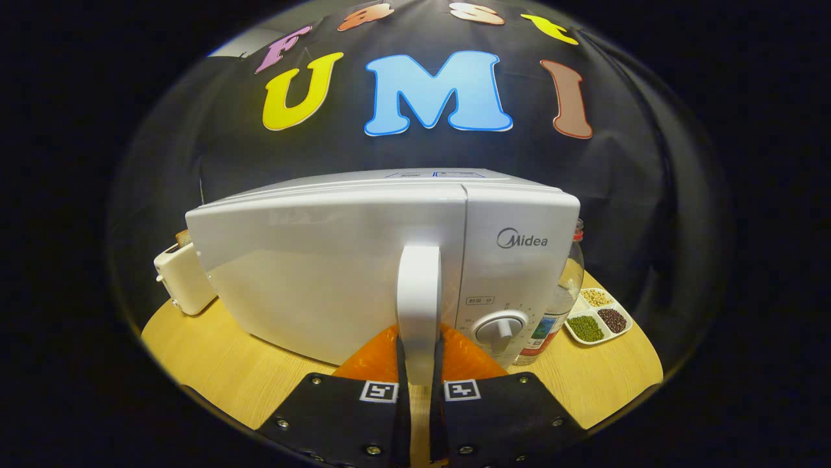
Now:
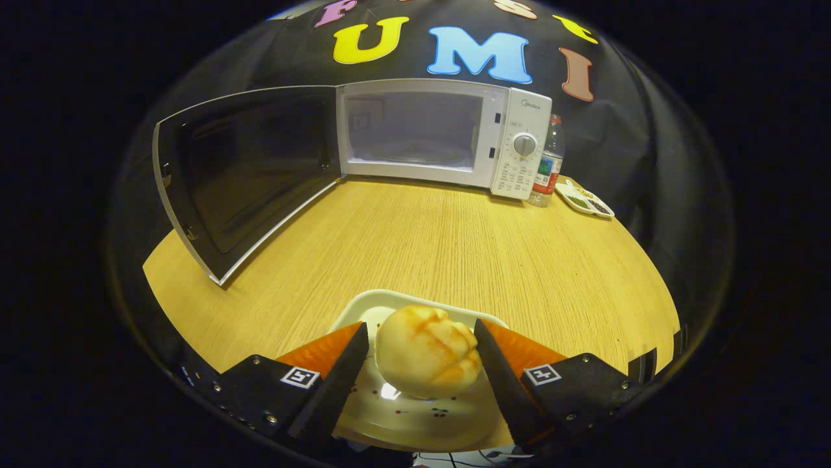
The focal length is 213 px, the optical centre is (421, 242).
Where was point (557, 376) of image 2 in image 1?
on the gripper
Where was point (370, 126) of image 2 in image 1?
hidden
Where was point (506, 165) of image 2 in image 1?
hidden
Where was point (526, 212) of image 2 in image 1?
hidden
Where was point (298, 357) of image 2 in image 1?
on the gripper
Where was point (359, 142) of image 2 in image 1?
hidden
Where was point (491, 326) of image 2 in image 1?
out of view
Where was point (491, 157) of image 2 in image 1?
hidden
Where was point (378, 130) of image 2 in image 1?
hidden
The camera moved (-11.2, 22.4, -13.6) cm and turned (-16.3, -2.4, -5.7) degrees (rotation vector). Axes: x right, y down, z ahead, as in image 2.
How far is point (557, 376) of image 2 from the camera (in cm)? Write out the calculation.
Same point in image 1: it moves with the camera, so can't triangulate
Depth by eye: about 5.7 cm
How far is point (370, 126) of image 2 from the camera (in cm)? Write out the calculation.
Same point in image 1: hidden, so can't triangulate
Depth by eye: about 34.9 cm
